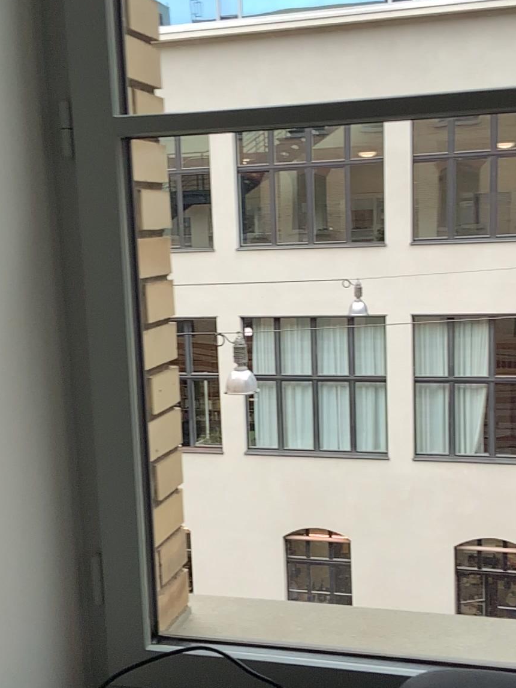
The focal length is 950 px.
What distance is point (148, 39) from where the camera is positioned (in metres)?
1.47

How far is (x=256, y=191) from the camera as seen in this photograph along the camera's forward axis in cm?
434

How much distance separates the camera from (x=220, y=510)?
2.68 meters

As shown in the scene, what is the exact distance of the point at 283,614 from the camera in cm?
151

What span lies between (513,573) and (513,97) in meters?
1.17

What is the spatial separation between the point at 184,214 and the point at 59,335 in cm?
255

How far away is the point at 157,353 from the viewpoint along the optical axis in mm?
1548

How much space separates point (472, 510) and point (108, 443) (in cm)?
159

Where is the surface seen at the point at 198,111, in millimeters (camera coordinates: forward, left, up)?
(1159, 72, 281)

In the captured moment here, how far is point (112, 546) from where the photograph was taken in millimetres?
1288

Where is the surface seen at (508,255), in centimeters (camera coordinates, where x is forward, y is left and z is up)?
(240, -63, 22)

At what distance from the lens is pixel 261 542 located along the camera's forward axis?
8.07ft

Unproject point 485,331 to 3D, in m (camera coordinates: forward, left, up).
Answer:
(2.64, -0.63, 0.04)

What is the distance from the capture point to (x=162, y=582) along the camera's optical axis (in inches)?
60.9

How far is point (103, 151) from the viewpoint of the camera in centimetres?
121
